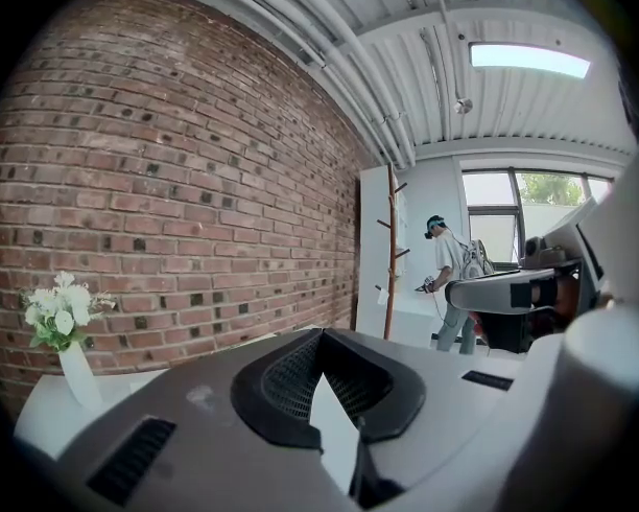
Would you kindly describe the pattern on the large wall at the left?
Reddish bricks with scattered dark ones
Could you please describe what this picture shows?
A wide-angle view from a robot or gripper camera shows a room with a brick wall, white flowers in a vase, a wooden coat stand, and a person wearing a headset and backpack near a window.
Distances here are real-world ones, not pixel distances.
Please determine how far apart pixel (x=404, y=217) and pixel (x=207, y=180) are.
186 cm
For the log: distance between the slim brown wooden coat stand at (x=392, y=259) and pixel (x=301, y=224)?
53 cm
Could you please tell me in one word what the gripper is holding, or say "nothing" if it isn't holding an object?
Nothing
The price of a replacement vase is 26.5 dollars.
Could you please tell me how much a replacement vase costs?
26.5 dollars
